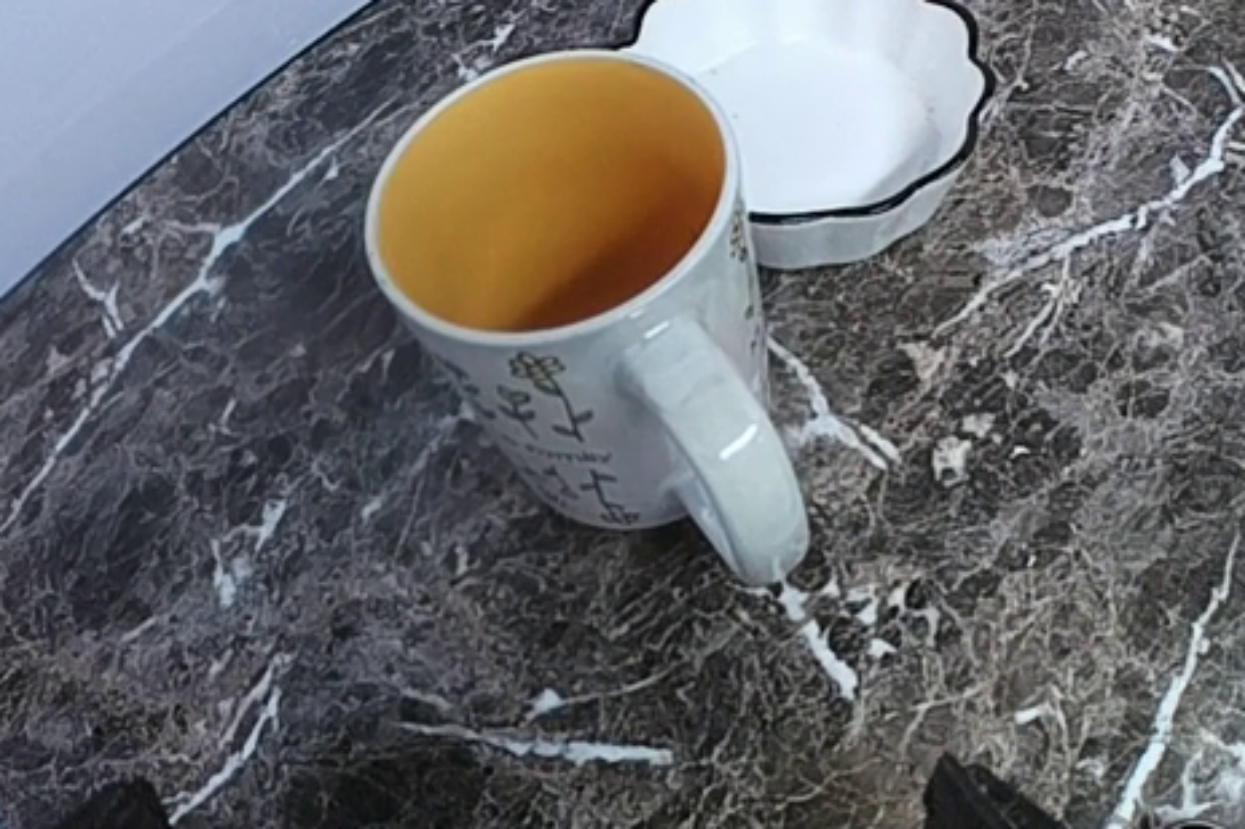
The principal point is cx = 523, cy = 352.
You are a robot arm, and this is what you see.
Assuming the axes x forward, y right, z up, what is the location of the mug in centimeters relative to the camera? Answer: (25.8, 0.9, 3.5)
